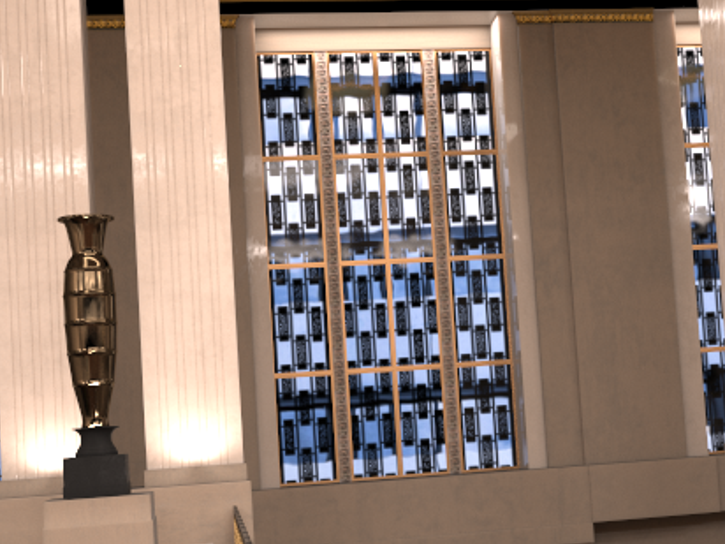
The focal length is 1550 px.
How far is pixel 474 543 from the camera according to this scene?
18.1 m

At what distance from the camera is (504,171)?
1936 cm

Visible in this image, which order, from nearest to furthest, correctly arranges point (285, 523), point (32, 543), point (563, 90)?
point (32, 543)
point (285, 523)
point (563, 90)

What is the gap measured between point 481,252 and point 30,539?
9.41 metres

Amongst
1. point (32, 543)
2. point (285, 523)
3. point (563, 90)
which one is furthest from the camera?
point (563, 90)

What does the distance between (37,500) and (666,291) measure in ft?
32.7

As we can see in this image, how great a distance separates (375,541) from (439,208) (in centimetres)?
428

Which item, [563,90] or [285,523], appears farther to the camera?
[563,90]

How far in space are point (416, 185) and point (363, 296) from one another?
5.10 ft

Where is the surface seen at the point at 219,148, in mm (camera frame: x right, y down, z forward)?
(-1068, -928, 11932)

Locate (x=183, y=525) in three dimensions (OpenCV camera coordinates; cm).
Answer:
(-127, 182, 1132)

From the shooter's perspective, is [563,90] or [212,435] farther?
[563,90]

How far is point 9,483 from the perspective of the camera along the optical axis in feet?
37.7

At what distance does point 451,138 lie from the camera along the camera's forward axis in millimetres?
19661

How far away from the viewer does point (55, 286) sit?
38.4 ft

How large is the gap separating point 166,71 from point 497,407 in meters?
8.64

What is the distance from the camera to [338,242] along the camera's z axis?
1937 cm

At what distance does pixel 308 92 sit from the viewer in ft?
64.1

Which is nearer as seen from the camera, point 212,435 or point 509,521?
point 212,435

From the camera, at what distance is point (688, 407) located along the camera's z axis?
1897cm

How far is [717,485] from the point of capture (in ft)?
60.6

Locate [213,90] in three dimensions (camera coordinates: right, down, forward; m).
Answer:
(-1.11, -1.37, 11.97)

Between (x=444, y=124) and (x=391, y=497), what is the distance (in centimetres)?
481
